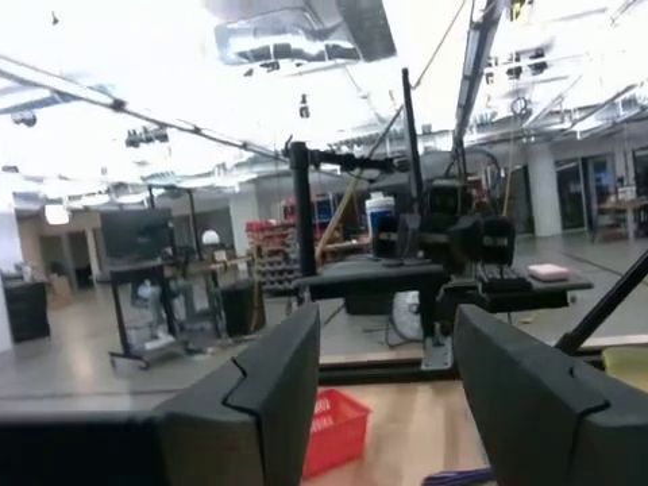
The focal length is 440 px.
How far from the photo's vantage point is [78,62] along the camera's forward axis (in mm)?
3474

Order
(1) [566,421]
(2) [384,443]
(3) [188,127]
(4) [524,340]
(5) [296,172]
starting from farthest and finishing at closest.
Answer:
(3) [188,127] > (5) [296,172] > (2) [384,443] > (4) [524,340] > (1) [566,421]

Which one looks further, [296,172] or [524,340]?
[296,172]

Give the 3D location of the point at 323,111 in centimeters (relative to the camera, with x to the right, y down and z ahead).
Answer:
(-0.1, -132.6, 442.8)

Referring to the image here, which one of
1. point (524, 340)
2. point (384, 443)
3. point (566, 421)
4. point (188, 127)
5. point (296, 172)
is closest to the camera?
point (566, 421)

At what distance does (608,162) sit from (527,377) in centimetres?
505.0

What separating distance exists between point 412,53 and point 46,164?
12.337 feet

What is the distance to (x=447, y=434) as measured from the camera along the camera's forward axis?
54.7 cm

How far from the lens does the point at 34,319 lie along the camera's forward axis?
446.1 centimetres

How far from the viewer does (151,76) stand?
371.4 centimetres

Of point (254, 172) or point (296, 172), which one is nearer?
point (296, 172)

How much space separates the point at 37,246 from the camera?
463.9 centimetres

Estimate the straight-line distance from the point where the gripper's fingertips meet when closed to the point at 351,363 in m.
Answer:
0.739

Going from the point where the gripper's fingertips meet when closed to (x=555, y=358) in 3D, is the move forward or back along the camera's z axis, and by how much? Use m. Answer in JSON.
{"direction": "back", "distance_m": 0.036}

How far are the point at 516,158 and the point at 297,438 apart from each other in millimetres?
4684

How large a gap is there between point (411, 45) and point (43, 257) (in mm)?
4186

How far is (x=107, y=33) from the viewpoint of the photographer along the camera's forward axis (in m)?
3.230

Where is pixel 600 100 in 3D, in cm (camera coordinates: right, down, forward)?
(270.6, -139.6, 410.9)

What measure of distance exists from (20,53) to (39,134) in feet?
4.020

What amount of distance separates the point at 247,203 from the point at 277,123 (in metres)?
0.881

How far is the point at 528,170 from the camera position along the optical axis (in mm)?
4245

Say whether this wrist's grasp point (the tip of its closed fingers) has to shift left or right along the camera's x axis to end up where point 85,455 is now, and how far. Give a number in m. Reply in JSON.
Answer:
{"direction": "left", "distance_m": 0.036}

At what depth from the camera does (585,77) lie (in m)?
4.056

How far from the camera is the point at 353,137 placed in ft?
14.769

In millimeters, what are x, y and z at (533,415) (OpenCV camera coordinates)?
(34, 28, 67)

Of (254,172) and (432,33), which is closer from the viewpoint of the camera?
(432,33)

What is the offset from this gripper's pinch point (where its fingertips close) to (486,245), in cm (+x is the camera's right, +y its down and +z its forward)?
(18.9, -1.7, 43.3)
